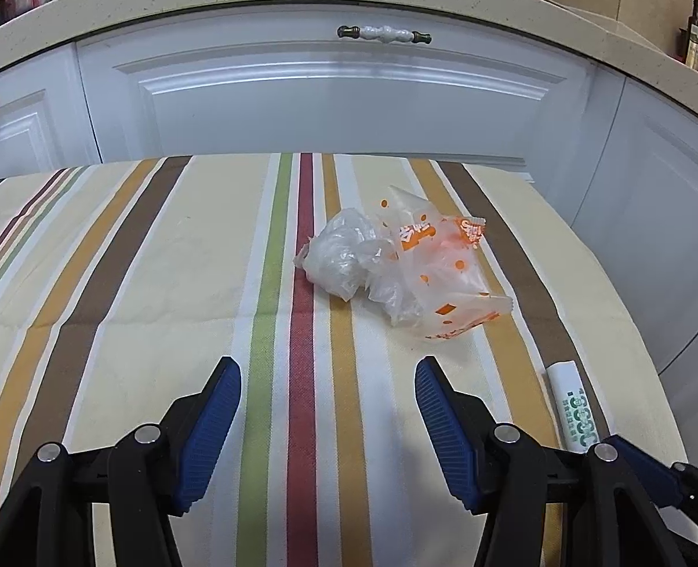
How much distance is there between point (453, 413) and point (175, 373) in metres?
0.14

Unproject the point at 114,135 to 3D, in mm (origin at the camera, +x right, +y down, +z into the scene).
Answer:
(-317, -201, 380)

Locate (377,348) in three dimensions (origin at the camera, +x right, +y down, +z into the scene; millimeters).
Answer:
(15, 34, 184)

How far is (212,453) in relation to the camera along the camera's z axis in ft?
0.28

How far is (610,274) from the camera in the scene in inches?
20.96

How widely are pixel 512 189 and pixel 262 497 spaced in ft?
1.12

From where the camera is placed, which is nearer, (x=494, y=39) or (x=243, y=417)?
(x=243, y=417)

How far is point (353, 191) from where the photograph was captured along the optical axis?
0.29 m

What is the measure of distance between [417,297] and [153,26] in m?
0.42

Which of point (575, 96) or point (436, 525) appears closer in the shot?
point (436, 525)

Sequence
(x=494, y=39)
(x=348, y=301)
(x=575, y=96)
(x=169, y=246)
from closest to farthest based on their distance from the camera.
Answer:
(x=348, y=301) < (x=169, y=246) < (x=494, y=39) < (x=575, y=96)

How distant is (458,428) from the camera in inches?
3.20

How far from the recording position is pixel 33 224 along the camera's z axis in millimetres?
242

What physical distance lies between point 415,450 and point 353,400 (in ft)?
0.12

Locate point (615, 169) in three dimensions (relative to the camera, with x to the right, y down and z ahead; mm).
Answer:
(475, -196, 480)

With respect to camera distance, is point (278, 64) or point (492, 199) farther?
point (278, 64)

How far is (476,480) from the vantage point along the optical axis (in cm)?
6.6

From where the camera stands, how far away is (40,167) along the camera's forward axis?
1.138ft

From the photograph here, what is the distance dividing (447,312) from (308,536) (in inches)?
4.44

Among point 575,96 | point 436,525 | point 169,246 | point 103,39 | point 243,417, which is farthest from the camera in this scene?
point 575,96

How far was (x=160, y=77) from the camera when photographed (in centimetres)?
34.5

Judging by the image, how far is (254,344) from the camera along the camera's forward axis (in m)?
0.18

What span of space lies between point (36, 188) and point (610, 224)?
0.87 m
